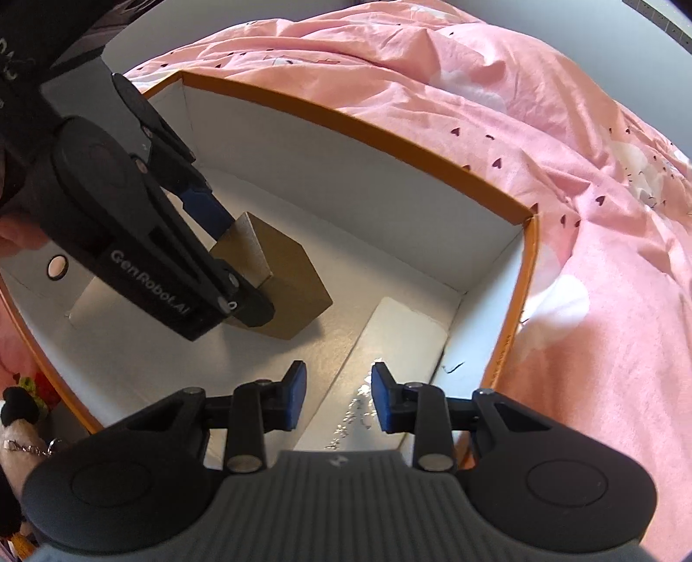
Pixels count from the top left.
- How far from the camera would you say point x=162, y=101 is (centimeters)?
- 21.2 cm.
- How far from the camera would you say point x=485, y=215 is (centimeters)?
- 19.0 cm.
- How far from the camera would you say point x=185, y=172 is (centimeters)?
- 16.9 cm.
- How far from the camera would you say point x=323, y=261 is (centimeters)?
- 26.9 cm.
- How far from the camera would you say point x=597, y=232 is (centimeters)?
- 23.1 cm.
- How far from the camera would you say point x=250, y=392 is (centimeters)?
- 8.5 cm.
